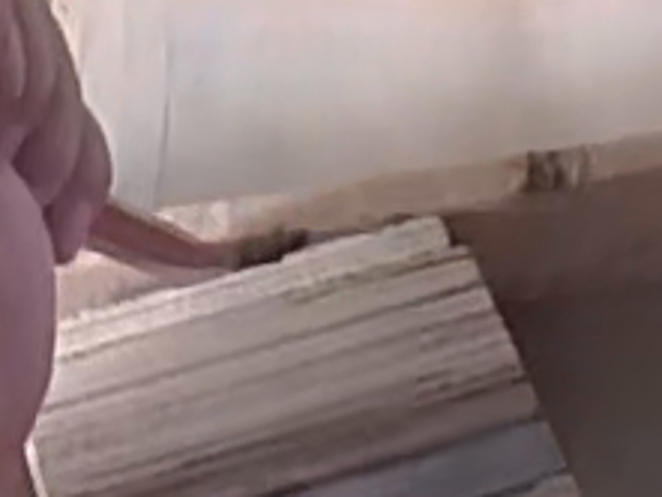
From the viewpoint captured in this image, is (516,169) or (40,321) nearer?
(40,321)

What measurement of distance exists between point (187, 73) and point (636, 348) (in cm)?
16.0

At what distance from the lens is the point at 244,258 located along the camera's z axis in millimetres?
461

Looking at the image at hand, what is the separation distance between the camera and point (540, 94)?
1.846 feet

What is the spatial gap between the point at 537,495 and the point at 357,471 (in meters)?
0.043

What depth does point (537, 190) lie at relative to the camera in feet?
1.547

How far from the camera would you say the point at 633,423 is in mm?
511

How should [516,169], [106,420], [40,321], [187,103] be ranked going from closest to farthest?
1. [40,321]
2. [106,420]
3. [516,169]
4. [187,103]

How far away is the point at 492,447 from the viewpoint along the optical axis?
43.5 centimetres

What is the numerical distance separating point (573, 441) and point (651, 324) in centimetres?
4.6

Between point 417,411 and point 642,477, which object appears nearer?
point 417,411

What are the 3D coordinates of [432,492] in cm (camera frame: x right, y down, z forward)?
(2.4, 5.7, 43.0)

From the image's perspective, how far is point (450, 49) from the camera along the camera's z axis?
1.872ft

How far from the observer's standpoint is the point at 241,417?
43.3 centimetres

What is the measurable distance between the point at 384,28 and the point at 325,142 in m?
0.043

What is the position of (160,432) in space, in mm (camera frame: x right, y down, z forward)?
(-40, 43, 428)

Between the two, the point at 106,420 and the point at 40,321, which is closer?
the point at 40,321

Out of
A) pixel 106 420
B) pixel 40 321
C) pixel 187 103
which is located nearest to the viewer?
pixel 40 321

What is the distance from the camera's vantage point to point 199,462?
0.426 meters

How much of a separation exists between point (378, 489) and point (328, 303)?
0.050 metres

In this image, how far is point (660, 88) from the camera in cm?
56.4

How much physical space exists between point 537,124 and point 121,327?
0.563 ft

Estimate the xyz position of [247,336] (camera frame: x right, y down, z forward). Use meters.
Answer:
(-0.021, 0.022, 0.446)
